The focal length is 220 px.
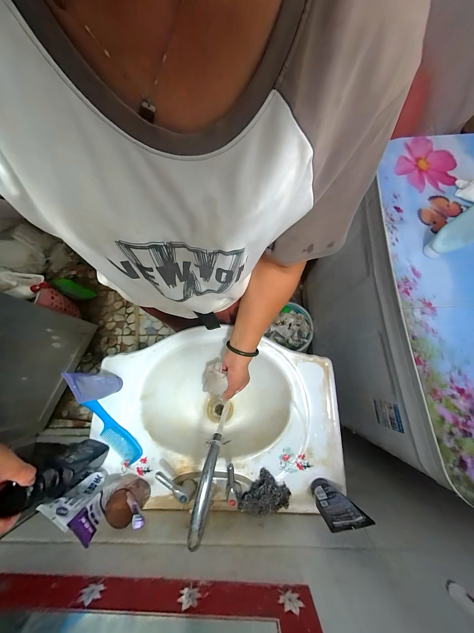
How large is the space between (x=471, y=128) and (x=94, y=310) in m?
2.024

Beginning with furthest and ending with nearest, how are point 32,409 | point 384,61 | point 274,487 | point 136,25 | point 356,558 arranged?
point 32,409 > point 274,487 > point 356,558 > point 384,61 > point 136,25

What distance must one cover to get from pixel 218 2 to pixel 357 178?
182mm

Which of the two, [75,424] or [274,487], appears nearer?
[274,487]

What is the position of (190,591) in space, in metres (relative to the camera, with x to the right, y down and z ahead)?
(-0.065, 0.388, 0.316)

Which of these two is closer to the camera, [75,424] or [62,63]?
[62,63]

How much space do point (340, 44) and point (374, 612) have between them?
2.018 ft

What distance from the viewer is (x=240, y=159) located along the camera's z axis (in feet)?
0.585

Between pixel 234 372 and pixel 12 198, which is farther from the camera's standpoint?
pixel 234 372

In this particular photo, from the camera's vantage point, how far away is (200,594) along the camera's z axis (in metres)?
0.314

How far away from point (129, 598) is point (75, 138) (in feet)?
1.751

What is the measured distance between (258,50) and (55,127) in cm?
13.9

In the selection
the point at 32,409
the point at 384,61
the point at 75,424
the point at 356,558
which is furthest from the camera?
the point at 75,424

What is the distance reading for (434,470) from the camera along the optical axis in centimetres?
44.2

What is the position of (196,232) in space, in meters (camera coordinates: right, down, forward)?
(-0.038, -0.079, 0.211)

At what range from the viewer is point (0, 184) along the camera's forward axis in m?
0.178

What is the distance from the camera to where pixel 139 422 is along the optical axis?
56.2 centimetres

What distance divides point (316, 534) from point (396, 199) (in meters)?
0.780

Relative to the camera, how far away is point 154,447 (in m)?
0.541

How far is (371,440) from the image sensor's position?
66.4 centimetres

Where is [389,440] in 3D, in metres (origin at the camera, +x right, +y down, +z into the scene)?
(0.398, 0.324, 0.586)

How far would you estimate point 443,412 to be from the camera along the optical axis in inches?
16.93

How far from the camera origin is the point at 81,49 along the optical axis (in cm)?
12.7
